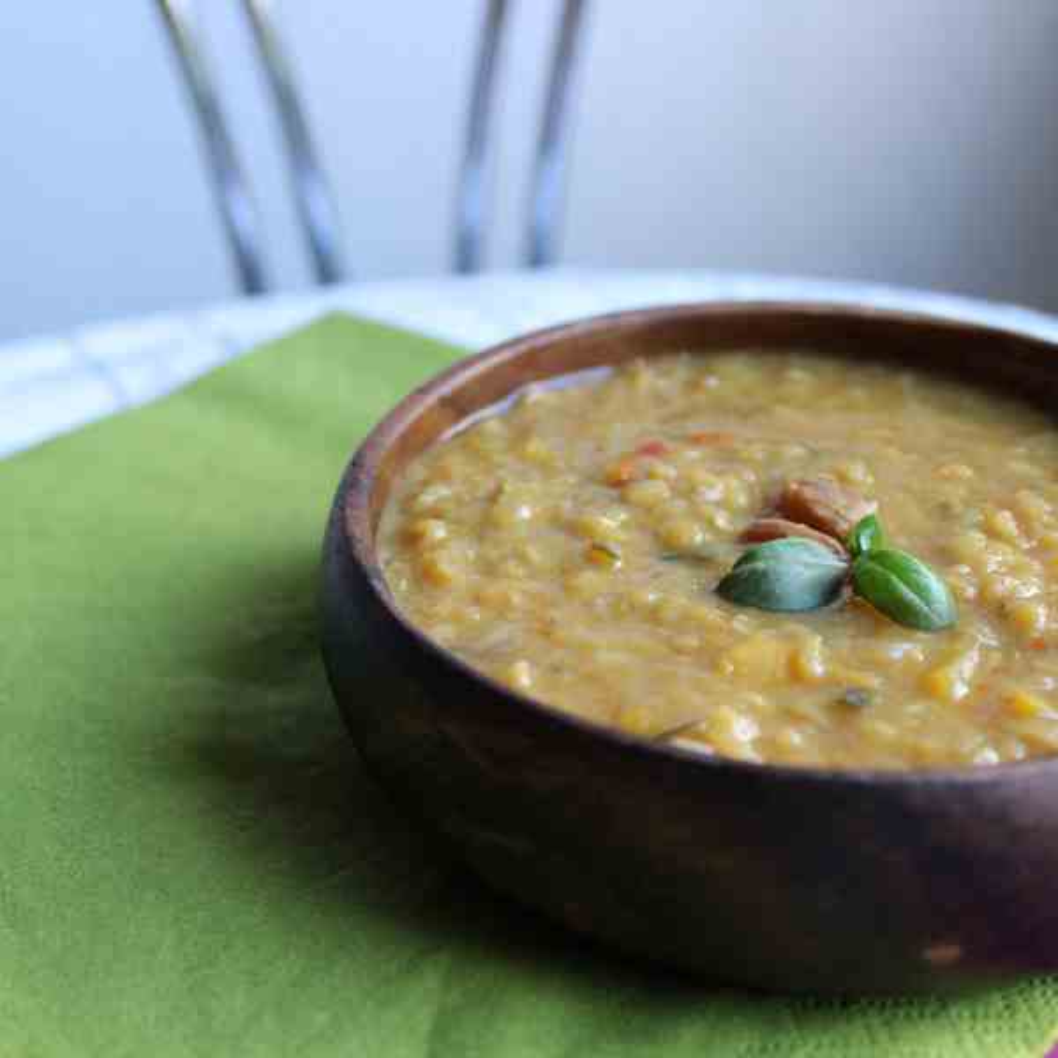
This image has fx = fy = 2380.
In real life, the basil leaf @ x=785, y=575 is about two centimetres long.
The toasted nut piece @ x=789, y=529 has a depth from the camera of thirty-eight centimetres.
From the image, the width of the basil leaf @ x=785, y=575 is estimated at one centimetre.
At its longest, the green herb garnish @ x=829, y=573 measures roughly three centimetres.
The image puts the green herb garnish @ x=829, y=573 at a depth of thirty-seven centimetres.
